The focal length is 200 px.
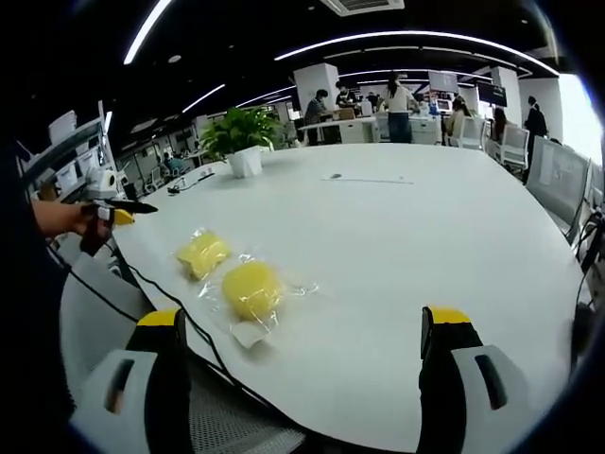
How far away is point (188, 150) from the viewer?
16.834ft

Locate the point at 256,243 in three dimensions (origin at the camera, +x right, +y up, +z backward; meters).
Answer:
(-0.094, -0.041, -0.389)

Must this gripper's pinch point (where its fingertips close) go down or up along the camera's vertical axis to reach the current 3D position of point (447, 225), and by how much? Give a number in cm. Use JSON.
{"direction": "up", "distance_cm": 5.0}

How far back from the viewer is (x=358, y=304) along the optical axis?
0.228 m

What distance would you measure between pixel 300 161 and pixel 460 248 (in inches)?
30.97

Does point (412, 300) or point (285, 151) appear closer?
point (412, 300)

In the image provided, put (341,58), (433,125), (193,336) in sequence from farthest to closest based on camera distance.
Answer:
1. (341,58)
2. (433,125)
3. (193,336)

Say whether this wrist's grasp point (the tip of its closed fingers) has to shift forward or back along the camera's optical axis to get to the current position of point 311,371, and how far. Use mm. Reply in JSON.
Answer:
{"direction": "forward", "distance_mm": 37}

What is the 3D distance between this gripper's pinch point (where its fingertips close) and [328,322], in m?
0.109

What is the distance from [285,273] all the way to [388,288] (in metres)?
0.154

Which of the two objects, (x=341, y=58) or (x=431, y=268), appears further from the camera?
(x=341, y=58)

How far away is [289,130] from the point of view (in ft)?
16.366

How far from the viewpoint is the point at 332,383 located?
0.148m

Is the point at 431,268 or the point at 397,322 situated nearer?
the point at 397,322

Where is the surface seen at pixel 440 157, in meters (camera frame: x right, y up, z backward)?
(0.569, 0.273, -0.658)

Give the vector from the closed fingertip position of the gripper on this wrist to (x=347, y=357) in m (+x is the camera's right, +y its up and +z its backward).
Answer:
(0.034, -0.086, -0.042)

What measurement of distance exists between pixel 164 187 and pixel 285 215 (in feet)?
4.802

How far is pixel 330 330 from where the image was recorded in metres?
0.204

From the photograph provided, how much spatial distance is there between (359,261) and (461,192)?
1.219ft

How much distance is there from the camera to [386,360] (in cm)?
15.5

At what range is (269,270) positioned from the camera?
0.254 m

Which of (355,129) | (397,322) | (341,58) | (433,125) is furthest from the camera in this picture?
(341,58)

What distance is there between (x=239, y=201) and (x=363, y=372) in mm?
575

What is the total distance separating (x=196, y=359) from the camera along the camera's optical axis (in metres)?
0.182

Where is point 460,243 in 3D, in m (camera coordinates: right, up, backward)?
(0.268, -0.035, -0.261)

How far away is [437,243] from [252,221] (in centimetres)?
40.2

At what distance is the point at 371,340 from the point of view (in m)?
0.181
